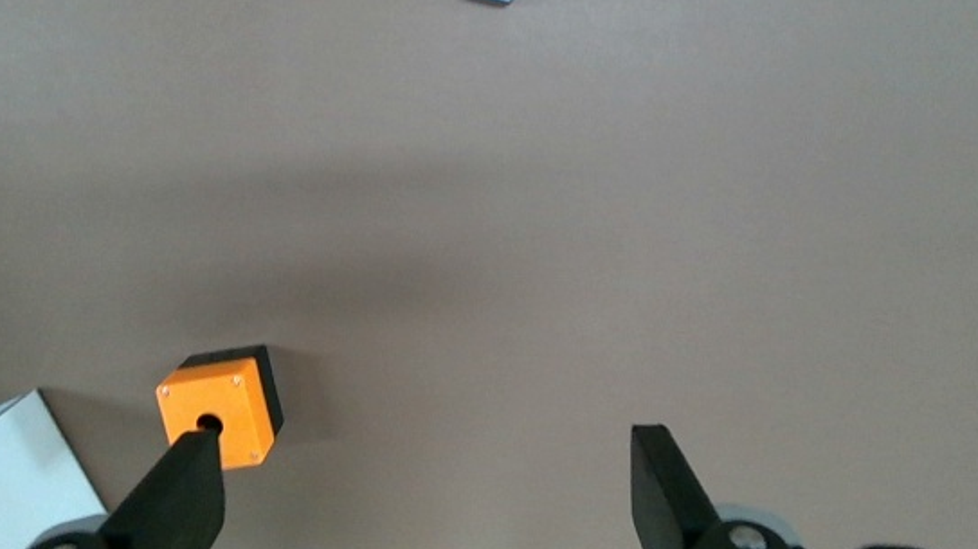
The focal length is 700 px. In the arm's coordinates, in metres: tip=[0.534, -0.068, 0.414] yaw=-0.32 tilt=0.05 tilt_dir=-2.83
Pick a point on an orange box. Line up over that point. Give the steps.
Orange box: at (222, 407)
Spot straight below the gripper: (476, 183)
Error right in the picture ≈ -0.202 m
Error up in the picture ≈ -0.169 m
Picture right, in the arm's axes = (cos(yaw), sin(yaw)) = (cos(-0.32), sin(-0.32)) = (0.949, -0.315)
Picture up, in the arm's axes = (-sin(yaw), cos(yaw)) = (0.315, 0.949)
Move = error right × picture right + error up × picture up = -0.202 × (0.949, -0.315) + (-0.169) × (0.315, 0.949) = (-0.245, -0.097) m
New position = tip + move = (0.534, -0.068) + (-0.245, -0.097) = (0.289, -0.165) m
Length of the move = √((-0.245)² + (-0.097)²) = 0.264 m
Lined up already (within 0.02 m)? 0.264 ≥ 0.02, so no
